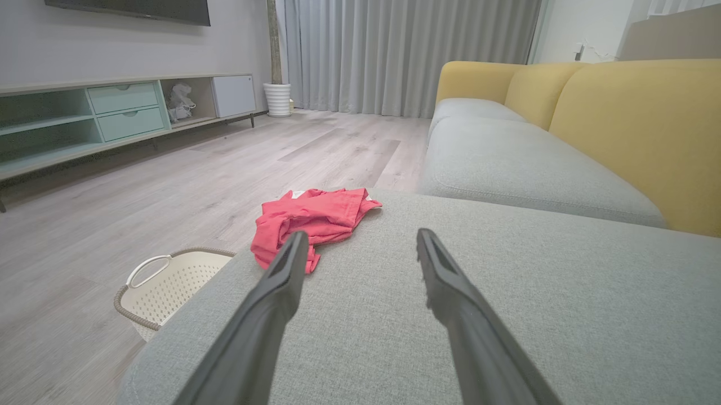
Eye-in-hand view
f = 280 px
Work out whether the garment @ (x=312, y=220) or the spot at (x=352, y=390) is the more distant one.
Of the garment @ (x=312, y=220) and the spot at (x=352, y=390), the one with the larger depth is the garment @ (x=312, y=220).

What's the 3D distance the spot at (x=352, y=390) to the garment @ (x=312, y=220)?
The distance from the spot at (x=352, y=390) to the garment @ (x=312, y=220) is 8.5 inches.

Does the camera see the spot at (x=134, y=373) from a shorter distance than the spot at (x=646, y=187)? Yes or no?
yes

